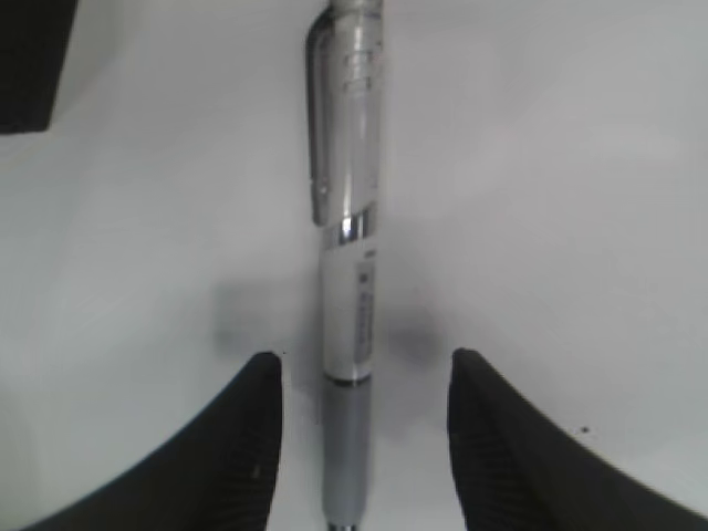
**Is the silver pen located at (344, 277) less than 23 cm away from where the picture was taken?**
yes

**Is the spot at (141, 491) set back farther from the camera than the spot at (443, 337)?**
no

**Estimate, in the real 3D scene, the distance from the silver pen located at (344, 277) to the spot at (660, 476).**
~9.1 cm

